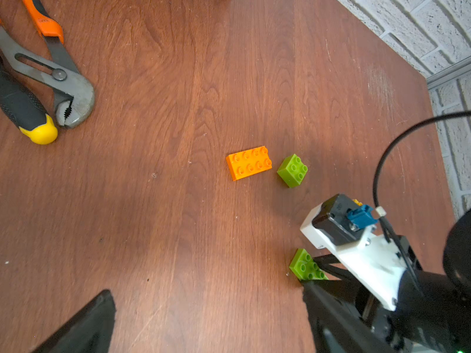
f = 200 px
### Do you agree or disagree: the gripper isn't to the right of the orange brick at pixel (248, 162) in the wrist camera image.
Agree.

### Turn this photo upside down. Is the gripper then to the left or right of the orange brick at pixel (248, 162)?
Right.

